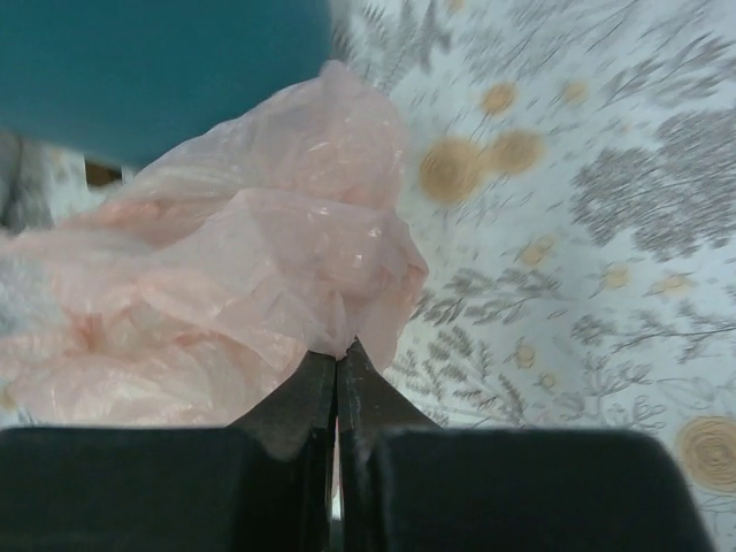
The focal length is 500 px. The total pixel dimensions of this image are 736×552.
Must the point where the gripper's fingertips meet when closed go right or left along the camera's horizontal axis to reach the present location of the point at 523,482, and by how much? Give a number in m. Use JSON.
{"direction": "right", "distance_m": 0.019}

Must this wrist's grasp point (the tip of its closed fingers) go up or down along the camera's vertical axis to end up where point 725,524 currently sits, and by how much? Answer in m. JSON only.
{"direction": "down", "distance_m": 0.109}

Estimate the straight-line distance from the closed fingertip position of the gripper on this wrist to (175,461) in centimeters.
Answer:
11.8

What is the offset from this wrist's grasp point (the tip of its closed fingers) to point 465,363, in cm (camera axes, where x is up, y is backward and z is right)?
(-3.6, -17.0, 7.0)

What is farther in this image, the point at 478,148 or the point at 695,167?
the point at 478,148

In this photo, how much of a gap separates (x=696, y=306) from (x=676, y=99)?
0.391 feet

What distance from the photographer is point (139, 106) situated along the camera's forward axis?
253mm

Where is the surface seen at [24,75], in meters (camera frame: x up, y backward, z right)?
(0.084, -0.198, -0.143)

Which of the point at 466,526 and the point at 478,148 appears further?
the point at 478,148

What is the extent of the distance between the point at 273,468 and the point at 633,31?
355mm

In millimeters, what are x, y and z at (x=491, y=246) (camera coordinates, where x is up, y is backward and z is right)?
(19, -321, 78)

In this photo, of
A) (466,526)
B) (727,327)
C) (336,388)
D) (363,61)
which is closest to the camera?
(466,526)

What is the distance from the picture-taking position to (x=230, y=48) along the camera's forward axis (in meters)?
0.27

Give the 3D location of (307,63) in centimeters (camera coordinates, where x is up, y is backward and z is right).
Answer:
(14.1, -33.0, -4.1)

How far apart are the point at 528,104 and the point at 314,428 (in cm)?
30.2

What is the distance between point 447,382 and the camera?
0.32m

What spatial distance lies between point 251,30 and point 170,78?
5.6 centimetres

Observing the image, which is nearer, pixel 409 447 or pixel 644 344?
pixel 409 447

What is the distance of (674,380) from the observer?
0.28 meters

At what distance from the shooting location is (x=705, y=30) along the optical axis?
294 mm

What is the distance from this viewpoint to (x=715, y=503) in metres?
0.27

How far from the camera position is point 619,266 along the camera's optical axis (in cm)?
29.5

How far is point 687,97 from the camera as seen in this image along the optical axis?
0.962ft

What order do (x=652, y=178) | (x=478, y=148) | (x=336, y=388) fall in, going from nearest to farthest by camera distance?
(x=336, y=388) < (x=652, y=178) < (x=478, y=148)

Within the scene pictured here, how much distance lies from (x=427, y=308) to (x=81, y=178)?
36.2 cm

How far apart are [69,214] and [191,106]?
0.888ft

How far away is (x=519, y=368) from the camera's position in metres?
0.31
